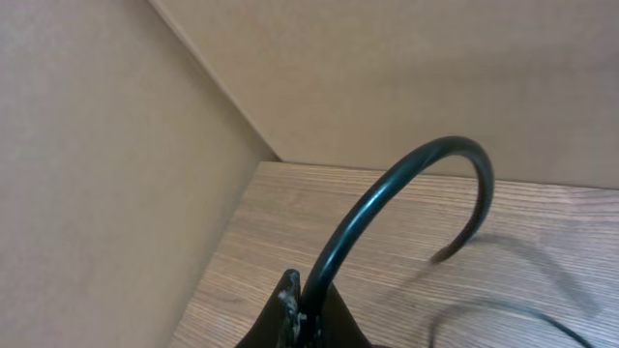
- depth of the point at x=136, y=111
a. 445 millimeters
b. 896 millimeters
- a.
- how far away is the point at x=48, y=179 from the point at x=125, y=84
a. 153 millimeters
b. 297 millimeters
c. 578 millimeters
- a.
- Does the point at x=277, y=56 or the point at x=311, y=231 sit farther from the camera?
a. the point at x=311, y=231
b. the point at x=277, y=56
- a.
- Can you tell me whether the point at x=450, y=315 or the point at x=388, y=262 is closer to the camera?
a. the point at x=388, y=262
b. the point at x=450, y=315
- b.
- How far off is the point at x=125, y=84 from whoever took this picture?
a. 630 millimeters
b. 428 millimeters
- b.
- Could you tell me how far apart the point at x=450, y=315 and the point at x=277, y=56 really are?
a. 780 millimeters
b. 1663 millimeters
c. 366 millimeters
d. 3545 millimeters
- c.
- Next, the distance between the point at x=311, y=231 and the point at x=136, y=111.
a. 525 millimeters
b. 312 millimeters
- b.
